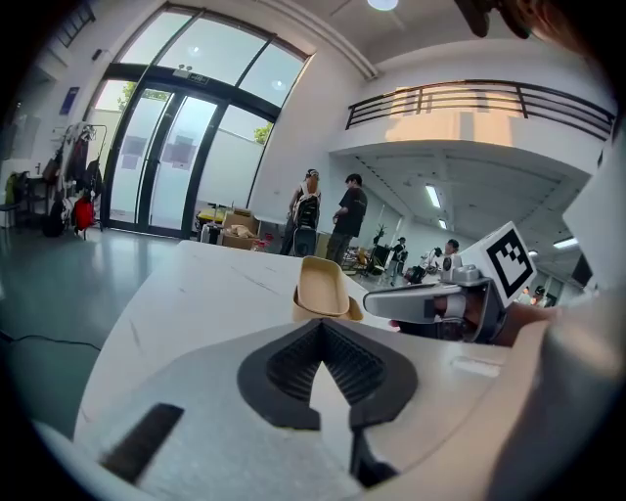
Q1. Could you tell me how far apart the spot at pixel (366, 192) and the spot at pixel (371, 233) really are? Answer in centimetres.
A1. 134.2 centimetres

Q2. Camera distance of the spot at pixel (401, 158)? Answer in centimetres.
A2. 235.7 centimetres

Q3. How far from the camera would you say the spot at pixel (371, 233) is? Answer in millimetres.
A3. 4584 millimetres

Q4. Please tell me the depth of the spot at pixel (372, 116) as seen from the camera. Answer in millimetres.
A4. 2222 millimetres

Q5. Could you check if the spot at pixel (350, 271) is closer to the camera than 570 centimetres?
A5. yep

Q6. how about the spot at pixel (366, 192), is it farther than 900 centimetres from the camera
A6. nope

